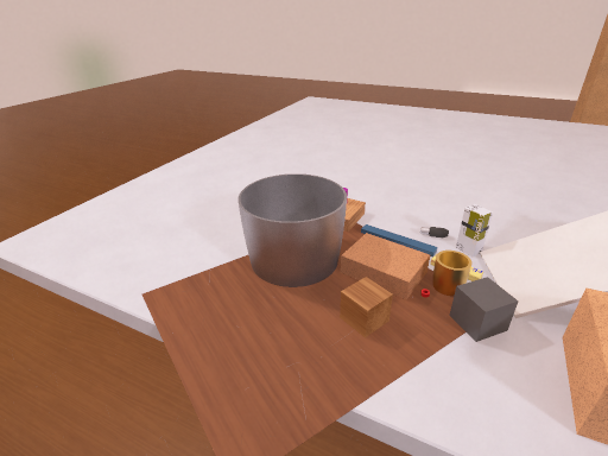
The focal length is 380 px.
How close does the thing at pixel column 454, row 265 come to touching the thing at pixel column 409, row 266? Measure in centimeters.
1.1 centimeters

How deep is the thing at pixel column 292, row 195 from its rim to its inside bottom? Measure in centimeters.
9.2 centimeters

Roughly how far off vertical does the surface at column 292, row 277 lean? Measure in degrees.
7°

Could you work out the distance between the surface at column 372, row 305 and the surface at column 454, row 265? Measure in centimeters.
15.0 centimeters

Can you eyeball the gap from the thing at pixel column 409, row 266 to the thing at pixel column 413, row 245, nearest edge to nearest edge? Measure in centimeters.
3.7 centimeters

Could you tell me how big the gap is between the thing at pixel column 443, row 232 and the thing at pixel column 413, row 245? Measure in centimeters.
2.6 centimeters

